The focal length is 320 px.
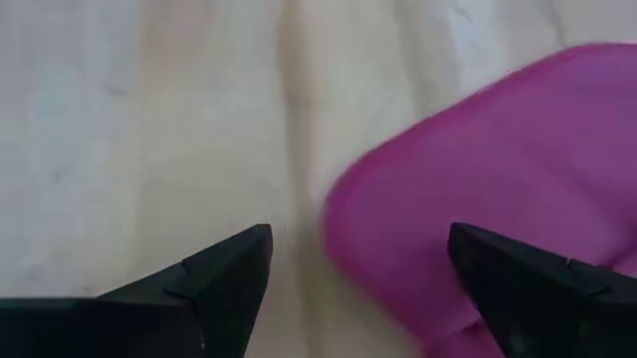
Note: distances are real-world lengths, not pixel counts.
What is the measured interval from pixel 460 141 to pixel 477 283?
67mm

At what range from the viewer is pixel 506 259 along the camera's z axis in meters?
0.077

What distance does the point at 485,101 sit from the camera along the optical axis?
0.475 ft

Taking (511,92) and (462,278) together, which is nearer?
(462,278)

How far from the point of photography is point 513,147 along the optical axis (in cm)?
13.7

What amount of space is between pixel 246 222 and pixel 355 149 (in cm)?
5.5

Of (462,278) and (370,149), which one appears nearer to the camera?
(462,278)

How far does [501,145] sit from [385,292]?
8.0 cm

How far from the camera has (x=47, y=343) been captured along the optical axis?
0.115 feet

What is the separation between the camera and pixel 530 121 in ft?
0.462

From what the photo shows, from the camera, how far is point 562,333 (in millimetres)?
62

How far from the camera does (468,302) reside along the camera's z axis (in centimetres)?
11.5

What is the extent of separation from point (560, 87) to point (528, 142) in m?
0.035

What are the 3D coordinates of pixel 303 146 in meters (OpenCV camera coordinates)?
(-0.008, -0.016, 0.136)

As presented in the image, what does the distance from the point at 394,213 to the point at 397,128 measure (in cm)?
4.1

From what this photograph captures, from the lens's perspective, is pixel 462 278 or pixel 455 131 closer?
pixel 462 278

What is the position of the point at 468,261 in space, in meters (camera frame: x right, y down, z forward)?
(0.043, 0.023, 0.095)

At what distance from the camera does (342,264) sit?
123 millimetres

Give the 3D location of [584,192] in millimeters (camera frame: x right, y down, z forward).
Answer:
(107, 4, 130)

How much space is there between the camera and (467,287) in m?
0.097

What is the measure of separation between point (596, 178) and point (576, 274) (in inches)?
3.70
